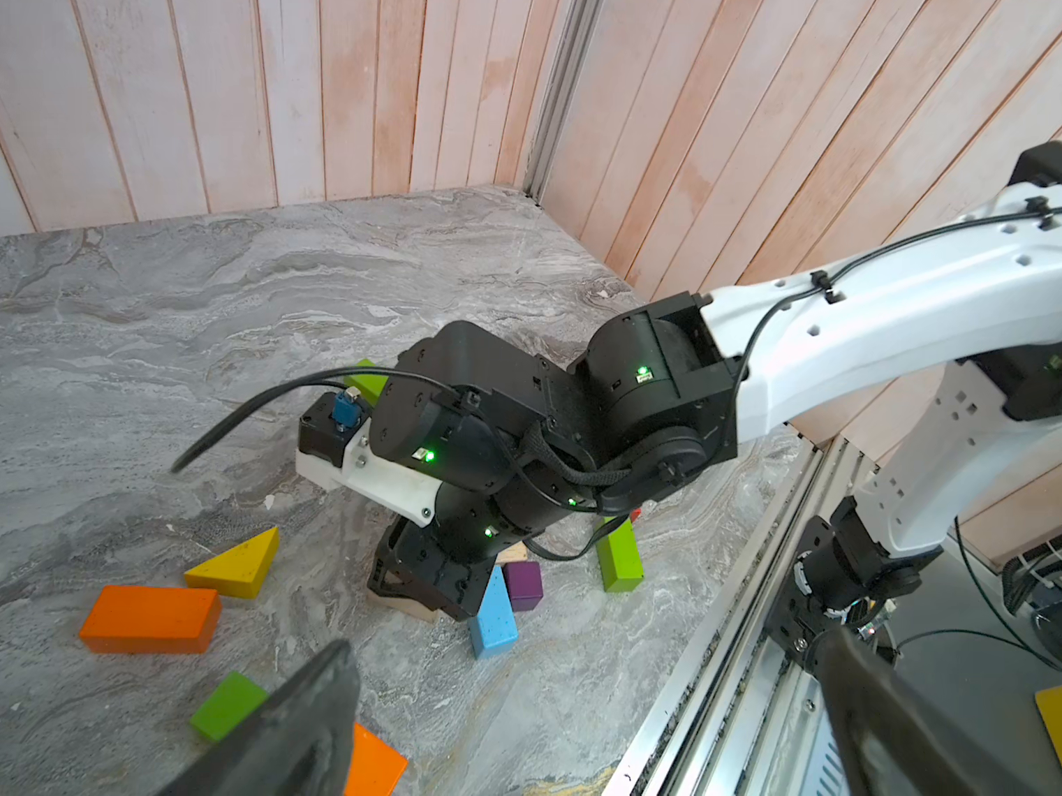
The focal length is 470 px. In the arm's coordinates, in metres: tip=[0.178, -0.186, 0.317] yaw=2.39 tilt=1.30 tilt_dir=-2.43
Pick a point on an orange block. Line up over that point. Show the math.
Orange block: pixel (142, 619)
Where the gripper would land: below the image
Offset right in the image: about -0.190 m
Offset up in the image: about 0.081 m
Image right, in the arm's axes = (cos(yaw), sin(yaw)) = (cos(2.39), sin(2.39)) = (-0.731, 0.683)
Image up, in the arm's axes = (-sin(yaw), cos(yaw)) = (-0.683, -0.731)
Move = offset right * image right + offset up * image up = -0.190 * (-0.731, 0.683) + 0.081 * (-0.683, -0.731) = (0.084, -0.189) m
Target = tip + move = (0.178, -0.186) + (0.084, -0.189) = (0.262, -0.375) m
Distance to move = sqrt(0.084^2 + (-0.189)^2) = 0.207 m
Already lined up (within 0.02 m)? 0.207 >= 0.02, so no
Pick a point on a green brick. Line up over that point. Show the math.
Green brick: pixel (240, 695)
Where the gripper would land: below the image
Offset right in the image: about -0.121 m
Offset up in the image: about 0.049 m
Image right, in the arm's axes = (cos(yaw), sin(yaw)) = (cos(2.39), sin(2.39)) = (-0.731, 0.683)
Image up, in the arm's axes = (-sin(yaw), cos(yaw)) = (-0.683, -0.731)
Move = offset right * image right + offset up * image up = -0.121 * (-0.731, 0.683) + 0.049 * (-0.683, -0.731) = (0.055, -0.118) m
Target = tip + move = (0.178, -0.186) + (0.055, -0.118) = (0.233, -0.304) m
Distance to move = sqrt(0.055^2 + (-0.118)^2) = 0.130 m
Already lined up (within 0.02 m)? 0.130 >= 0.02, so no
